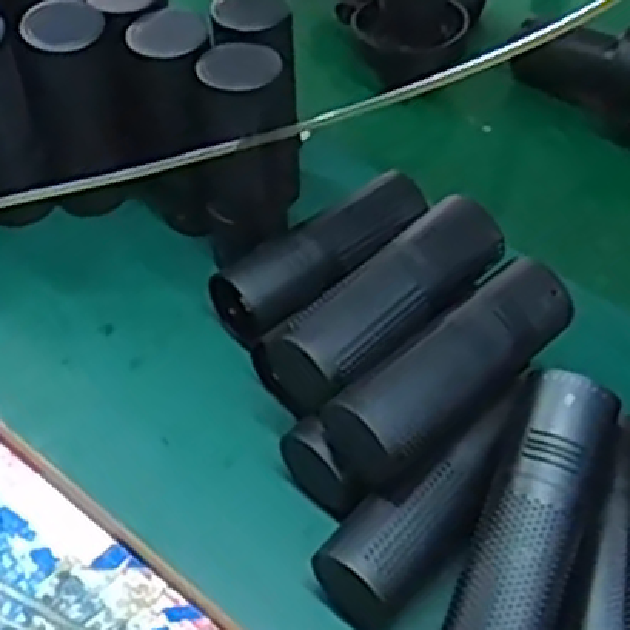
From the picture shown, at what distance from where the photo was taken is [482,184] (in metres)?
0.88

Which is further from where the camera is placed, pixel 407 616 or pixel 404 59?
pixel 404 59

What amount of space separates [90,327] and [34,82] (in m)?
0.17

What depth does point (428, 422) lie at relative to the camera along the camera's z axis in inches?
22.54

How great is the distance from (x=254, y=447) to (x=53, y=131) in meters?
0.27

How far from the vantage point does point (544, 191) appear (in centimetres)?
90.4

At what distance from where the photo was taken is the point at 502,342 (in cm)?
60.4

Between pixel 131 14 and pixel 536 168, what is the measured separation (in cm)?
38.9

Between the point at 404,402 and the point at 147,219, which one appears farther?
the point at 147,219

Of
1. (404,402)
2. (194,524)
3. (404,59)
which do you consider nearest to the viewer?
(404,402)

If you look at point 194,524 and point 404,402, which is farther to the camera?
point 194,524

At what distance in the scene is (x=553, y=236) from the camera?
887mm

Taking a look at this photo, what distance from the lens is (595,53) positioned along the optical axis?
2.711ft

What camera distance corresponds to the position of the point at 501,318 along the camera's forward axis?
1.971ft

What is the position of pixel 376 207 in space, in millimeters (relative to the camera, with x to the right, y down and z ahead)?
(42, -74, 702)

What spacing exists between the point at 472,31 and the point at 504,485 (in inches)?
18.12

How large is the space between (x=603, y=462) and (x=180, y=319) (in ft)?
0.98

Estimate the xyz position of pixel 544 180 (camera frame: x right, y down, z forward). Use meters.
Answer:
(0.200, -0.117, 0.898)

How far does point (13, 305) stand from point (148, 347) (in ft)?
0.34

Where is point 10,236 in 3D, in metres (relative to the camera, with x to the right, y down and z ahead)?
(-0.227, -0.059, 0.767)

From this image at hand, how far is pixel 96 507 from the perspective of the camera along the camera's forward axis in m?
0.64

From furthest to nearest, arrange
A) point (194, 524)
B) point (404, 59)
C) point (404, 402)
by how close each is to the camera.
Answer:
point (404, 59)
point (194, 524)
point (404, 402)

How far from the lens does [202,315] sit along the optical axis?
2.373 feet
